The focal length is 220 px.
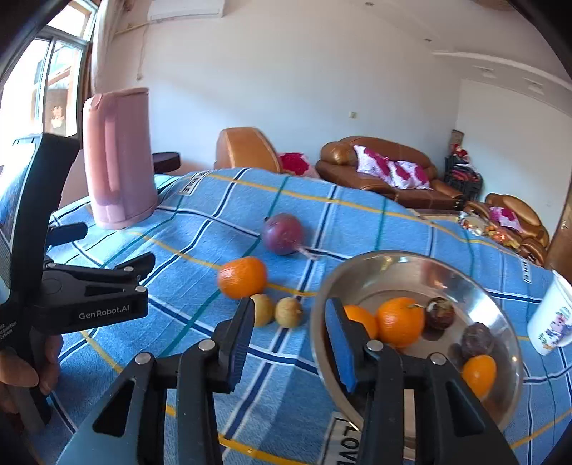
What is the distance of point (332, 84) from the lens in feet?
6.728

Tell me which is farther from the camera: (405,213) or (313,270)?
(405,213)

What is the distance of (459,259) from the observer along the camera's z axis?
24.3 centimetres

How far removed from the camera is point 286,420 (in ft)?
0.367

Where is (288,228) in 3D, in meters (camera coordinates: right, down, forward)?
(0.000, -0.021, 0.254)

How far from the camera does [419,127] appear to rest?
2675mm

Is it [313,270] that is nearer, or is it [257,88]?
[313,270]

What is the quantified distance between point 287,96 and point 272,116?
0.292 m

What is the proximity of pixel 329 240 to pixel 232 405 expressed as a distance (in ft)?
0.747

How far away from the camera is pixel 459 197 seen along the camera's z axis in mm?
2486

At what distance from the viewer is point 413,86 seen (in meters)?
2.272

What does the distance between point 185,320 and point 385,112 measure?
10.776 feet

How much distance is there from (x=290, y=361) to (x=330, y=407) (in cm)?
4.9

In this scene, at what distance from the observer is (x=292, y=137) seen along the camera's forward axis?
2.291 metres

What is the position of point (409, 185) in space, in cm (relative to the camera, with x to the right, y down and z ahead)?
(139.8, -70.0, 220.4)

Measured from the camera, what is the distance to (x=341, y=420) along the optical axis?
0.115m

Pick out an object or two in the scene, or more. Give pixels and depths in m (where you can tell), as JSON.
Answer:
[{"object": "white cartoon mug", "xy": [551, 322]}, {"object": "purple passion fruit", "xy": [283, 233], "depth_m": 0.253}, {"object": "steel bowl", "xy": [393, 272], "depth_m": 0.236}]

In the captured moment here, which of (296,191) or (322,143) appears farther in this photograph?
(322,143)
